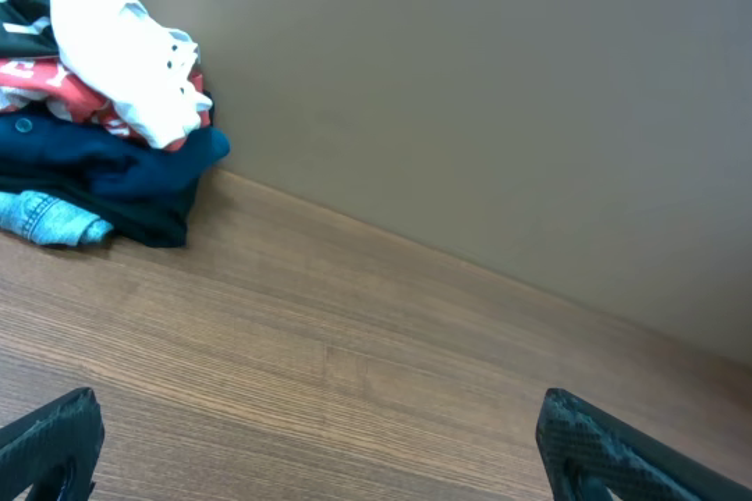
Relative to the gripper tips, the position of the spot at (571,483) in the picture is lower.
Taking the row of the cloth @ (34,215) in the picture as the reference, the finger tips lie below it.
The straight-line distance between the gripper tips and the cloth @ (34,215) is 0.336 m.
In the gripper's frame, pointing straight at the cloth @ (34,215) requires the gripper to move down.
